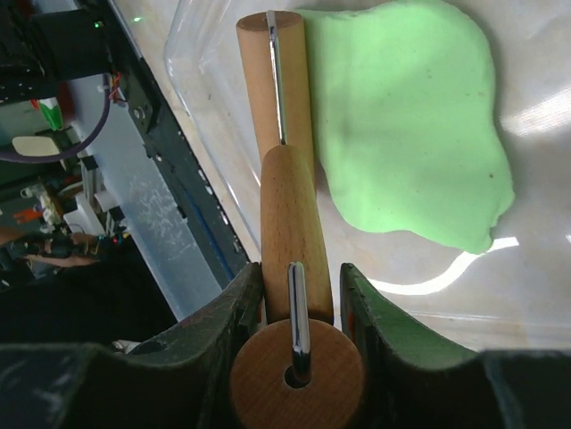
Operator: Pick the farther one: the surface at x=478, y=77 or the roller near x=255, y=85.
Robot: It would be the roller near x=255, y=85.
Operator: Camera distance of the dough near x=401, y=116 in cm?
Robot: The depth is 15.8 cm.
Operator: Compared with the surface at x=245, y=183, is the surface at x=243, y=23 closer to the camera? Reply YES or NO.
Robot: YES
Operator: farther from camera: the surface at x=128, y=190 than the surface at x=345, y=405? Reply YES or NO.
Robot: YES
